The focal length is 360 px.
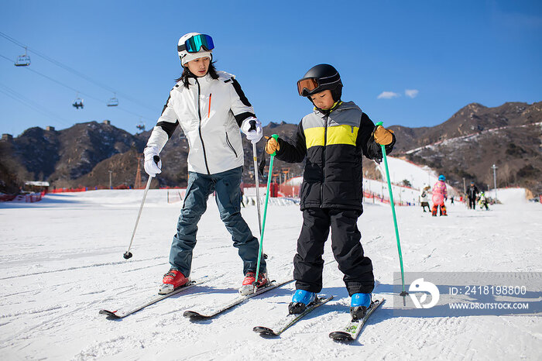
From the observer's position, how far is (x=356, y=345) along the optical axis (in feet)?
5.36

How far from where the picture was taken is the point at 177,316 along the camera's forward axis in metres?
2.03

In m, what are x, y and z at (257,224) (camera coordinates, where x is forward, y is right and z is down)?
(8.56, -0.32, 1.04)

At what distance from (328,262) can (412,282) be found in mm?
929

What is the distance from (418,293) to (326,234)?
0.79m

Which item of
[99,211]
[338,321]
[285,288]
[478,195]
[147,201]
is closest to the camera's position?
[338,321]

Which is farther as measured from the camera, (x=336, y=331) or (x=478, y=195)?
(x=478, y=195)

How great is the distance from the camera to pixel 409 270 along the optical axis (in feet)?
10.4

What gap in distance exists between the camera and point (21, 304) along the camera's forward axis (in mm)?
2203

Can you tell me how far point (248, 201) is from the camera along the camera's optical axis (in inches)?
789

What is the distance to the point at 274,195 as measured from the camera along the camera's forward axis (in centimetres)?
2789

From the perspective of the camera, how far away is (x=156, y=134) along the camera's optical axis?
2.84 metres

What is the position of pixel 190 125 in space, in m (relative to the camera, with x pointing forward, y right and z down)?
(2.77, -0.61, -0.42)

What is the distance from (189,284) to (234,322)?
0.88m

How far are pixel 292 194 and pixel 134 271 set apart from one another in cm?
3099

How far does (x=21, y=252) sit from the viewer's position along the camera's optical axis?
423cm

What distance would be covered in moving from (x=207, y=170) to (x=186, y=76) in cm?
76

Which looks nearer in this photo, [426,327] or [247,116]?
[426,327]

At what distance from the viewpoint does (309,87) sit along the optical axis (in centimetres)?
235

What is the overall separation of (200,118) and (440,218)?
899cm

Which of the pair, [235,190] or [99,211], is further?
[99,211]

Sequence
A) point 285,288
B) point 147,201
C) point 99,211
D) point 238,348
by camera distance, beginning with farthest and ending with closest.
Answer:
1. point 147,201
2. point 99,211
3. point 285,288
4. point 238,348

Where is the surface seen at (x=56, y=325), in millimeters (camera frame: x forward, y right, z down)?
(1872, -1113, 752)
